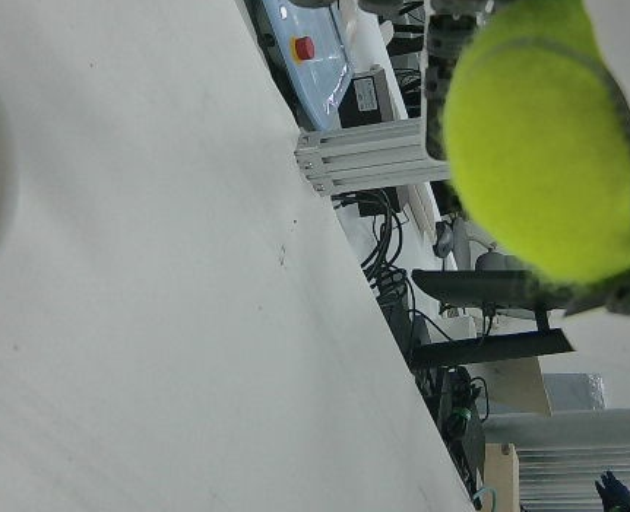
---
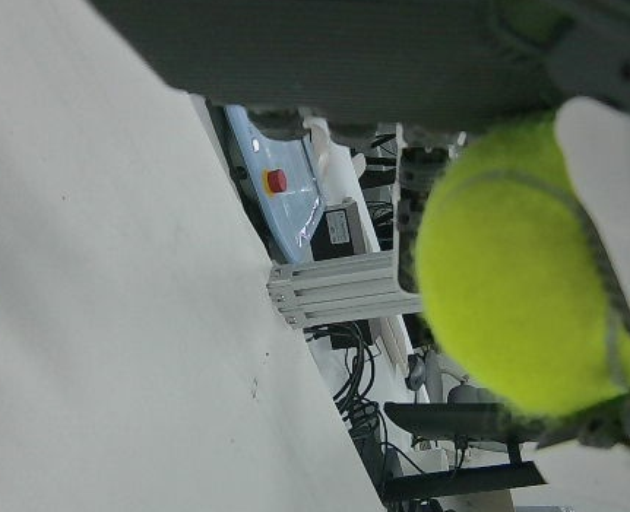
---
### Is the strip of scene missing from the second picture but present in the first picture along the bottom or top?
bottom

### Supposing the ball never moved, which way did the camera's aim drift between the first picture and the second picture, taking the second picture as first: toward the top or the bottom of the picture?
the bottom

